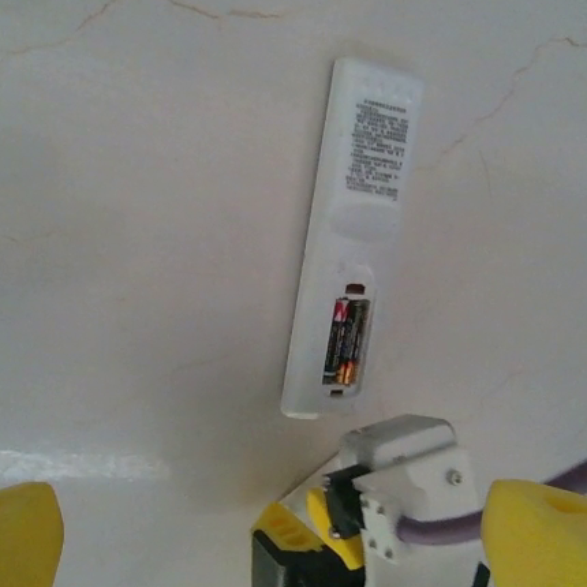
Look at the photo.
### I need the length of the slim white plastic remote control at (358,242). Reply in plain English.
17.5 centimeters end to end.

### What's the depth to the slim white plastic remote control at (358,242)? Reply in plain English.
Depth: 26.7 centimeters.

